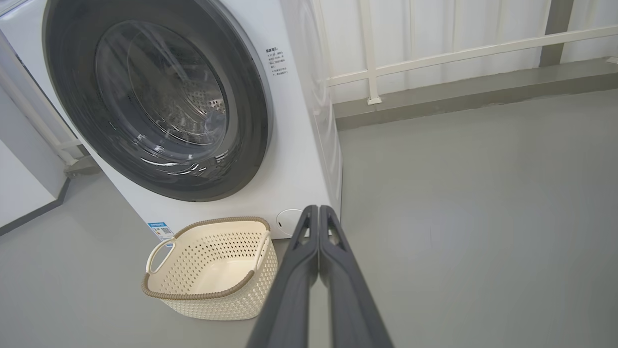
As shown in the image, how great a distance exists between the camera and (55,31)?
41.2cm

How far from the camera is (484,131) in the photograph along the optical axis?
0.91m

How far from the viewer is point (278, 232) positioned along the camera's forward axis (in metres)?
0.66

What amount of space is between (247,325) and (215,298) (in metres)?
0.14

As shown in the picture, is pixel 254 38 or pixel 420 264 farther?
pixel 420 264

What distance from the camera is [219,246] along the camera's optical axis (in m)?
0.67

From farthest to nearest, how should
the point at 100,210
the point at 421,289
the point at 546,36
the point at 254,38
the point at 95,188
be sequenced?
the point at 95,188, the point at 100,210, the point at 546,36, the point at 421,289, the point at 254,38

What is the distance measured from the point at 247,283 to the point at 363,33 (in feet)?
3.44

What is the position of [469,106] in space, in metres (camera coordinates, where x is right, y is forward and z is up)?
(0.715, 1.083, 0.301)

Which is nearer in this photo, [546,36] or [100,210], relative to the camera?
[546,36]

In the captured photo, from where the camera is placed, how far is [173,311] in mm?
598

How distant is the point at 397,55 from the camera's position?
1101 millimetres

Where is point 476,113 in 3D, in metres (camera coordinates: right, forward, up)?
(0.728, 1.052, 0.264)

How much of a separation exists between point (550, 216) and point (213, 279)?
833 mm

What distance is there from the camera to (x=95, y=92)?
19.66 inches

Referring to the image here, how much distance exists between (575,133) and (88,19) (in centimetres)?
130.5

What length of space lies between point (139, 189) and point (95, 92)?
252 mm

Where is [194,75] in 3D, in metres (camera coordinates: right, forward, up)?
(-0.234, 0.500, 0.200)

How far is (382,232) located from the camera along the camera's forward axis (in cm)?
63.5

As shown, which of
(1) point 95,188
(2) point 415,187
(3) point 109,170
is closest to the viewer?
(3) point 109,170

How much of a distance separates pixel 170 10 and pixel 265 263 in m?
0.48

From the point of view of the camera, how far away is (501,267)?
1.575ft

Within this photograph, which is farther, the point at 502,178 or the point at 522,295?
the point at 502,178
